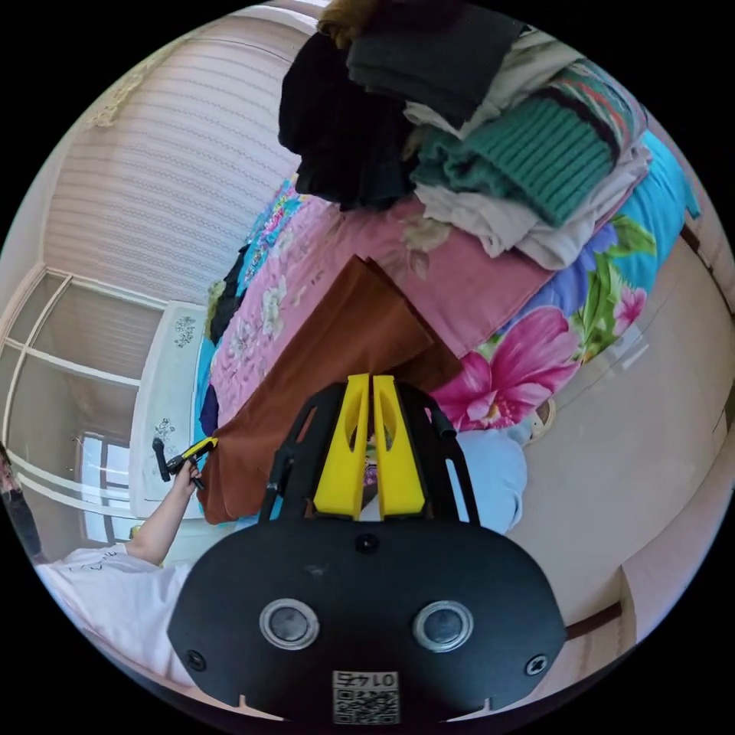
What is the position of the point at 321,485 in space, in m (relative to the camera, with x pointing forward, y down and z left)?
(0.064, 0.036, 0.016)

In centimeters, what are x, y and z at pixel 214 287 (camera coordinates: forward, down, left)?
(119.1, -61.2, 107.0)

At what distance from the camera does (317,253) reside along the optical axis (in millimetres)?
424

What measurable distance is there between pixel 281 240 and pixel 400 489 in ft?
2.700

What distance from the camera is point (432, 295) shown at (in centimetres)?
21.9

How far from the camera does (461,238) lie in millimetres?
201

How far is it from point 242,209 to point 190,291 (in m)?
0.916

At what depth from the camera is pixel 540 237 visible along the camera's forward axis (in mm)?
122

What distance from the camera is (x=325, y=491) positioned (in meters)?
0.062

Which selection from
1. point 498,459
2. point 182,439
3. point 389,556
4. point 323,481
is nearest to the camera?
point 389,556

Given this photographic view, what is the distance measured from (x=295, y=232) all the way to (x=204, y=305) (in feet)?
6.063

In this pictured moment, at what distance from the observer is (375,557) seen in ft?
0.135

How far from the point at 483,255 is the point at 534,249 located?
5.7 centimetres

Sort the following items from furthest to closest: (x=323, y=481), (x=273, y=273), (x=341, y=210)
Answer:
(x=273, y=273) > (x=341, y=210) > (x=323, y=481)

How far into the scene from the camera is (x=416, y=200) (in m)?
0.258

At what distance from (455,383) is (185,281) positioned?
230.9cm

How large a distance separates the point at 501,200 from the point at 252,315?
2.376 ft

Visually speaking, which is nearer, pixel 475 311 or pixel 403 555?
pixel 403 555

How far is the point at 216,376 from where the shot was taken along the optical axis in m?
0.855

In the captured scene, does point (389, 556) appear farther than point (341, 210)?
No

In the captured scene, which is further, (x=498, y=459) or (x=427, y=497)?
(x=498, y=459)

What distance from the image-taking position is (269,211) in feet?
3.462

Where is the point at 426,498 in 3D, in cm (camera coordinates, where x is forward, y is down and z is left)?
(6.0, 3.8, -1.8)
